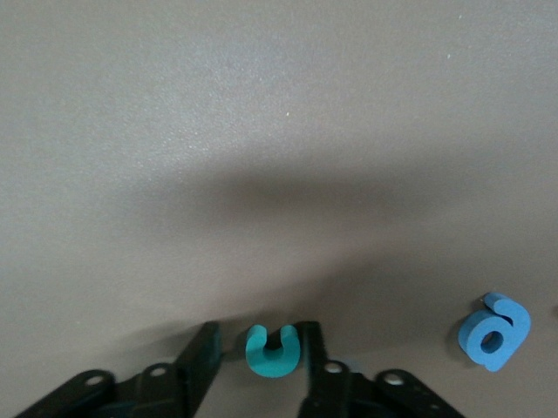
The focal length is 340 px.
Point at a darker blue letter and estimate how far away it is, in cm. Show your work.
Location: (493, 332)
Endpoints: (471, 358), (516, 302)
Size in pixels = sqrt((516 - 471)^2 + (358 - 302)^2) = 72 px
Real size: about 3.3 cm
Distance = focal length * real size / size in pixels = 340 * 3.3 / 72 = 15.6 cm
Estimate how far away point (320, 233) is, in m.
0.148
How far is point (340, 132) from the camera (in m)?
0.142
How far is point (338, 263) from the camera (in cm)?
15.1
